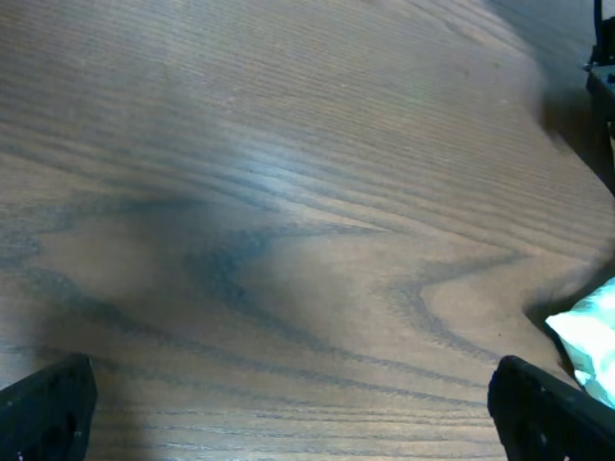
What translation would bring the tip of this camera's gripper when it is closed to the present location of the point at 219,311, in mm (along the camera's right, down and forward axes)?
(-37, 5, 102)

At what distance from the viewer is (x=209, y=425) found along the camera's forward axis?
0.590 feet

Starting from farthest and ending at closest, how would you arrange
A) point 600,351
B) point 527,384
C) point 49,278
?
point 600,351
point 49,278
point 527,384

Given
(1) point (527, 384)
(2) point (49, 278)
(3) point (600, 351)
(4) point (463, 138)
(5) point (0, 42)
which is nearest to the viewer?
(1) point (527, 384)

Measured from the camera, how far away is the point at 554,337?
0.898 feet

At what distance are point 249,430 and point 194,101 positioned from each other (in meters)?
0.171

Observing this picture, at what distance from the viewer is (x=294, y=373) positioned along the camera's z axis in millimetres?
202

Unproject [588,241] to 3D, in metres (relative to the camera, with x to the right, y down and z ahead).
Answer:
(0.210, 0.008, 0.317)

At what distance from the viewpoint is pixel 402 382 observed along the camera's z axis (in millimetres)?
223

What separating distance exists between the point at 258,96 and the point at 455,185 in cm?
14.2

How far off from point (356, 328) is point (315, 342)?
2.5cm

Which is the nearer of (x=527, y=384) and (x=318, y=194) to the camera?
(x=527, y=384)

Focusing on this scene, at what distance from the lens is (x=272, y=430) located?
189mm

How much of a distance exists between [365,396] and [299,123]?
0.514 feet

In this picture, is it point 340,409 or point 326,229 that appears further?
point 326,229

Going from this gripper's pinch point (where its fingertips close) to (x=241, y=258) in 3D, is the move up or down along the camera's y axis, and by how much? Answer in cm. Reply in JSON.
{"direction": "up", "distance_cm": 2.0}

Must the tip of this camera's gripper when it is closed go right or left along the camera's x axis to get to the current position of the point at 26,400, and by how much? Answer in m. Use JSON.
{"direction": "left", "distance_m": 0.047}

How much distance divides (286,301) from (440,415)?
104 mm

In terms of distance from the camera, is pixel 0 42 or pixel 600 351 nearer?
pixel 0 42

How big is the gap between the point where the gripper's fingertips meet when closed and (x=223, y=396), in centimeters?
10.5

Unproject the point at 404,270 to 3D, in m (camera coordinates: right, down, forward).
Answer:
(0.056, 0.023, 0.245)

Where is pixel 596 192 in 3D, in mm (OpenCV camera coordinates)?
(231, -30, 340)

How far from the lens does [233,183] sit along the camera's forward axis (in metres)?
0.221

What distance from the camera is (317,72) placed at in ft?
0.880

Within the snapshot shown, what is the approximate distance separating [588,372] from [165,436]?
0.812 ft

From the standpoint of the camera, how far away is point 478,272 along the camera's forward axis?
0.267 meters

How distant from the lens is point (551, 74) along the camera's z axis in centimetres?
37.0
